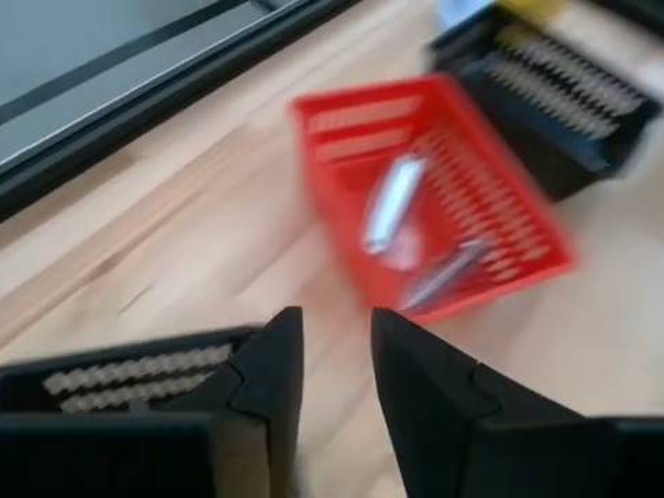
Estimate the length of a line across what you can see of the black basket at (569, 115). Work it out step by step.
Actual span ~ 15.2 cm
Edge pixels: (440, 37), (624, 163)
Span in the image = sqrt((624 - 440)**2 + (163 - 37)**2) = 223 px
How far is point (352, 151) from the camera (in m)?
0.31
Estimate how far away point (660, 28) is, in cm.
46.2
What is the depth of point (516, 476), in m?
0.05
